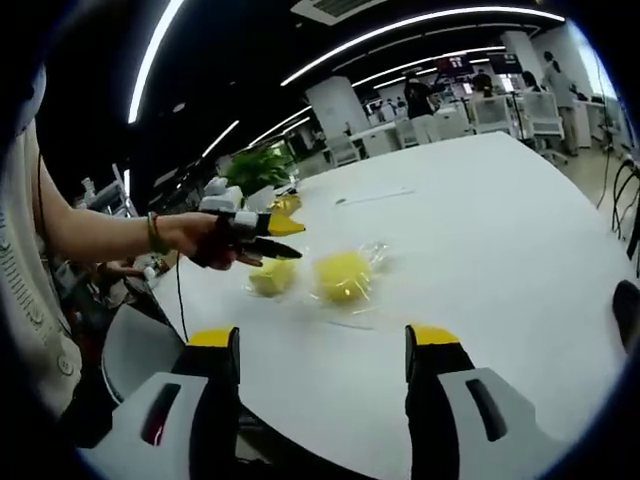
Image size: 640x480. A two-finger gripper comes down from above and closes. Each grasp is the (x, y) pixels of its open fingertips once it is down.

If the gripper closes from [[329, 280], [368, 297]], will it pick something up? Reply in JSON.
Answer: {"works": false, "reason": "finger_hits_object"}

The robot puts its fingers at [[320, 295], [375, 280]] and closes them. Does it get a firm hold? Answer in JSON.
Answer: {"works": true}

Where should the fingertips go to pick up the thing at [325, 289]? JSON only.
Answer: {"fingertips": [[320, 293], [370, 267]]}

